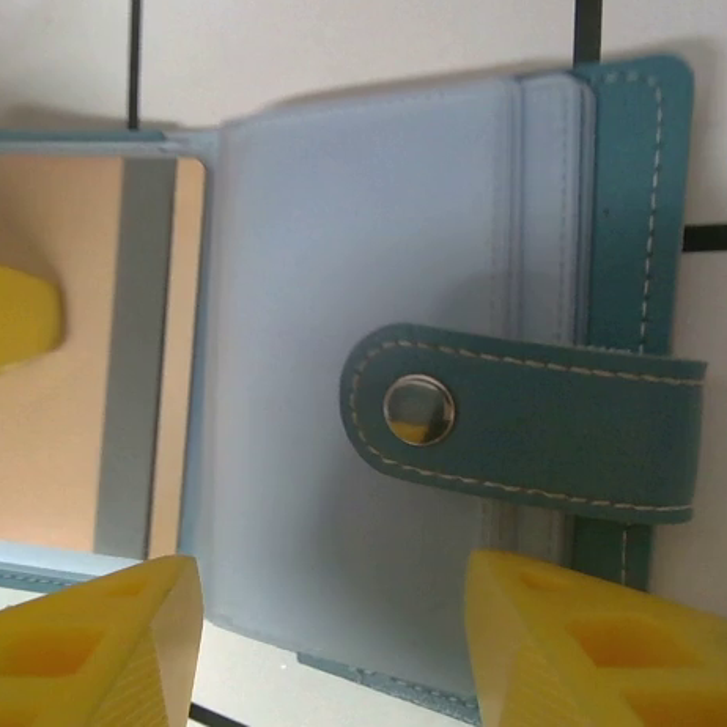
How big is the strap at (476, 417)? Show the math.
Actual size: about 4.7 cm
Edge pixels: (342, 400), (697, 446)
Size in the image = sqrt((697 - 342)^2 + (446 - 400)^2) = 358 px
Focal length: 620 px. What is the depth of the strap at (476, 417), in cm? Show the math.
Depth = focal length * actual size / size in the image = 620 * 4.7 / 358 = 8.1 cm
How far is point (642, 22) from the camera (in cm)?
9.2
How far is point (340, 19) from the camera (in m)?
0.12
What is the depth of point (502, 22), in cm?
10.2
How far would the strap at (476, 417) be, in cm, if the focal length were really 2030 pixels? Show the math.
Depth = focal length * actual size / size in the image = 2030 * 4.7 / 358 = 26.7 cm
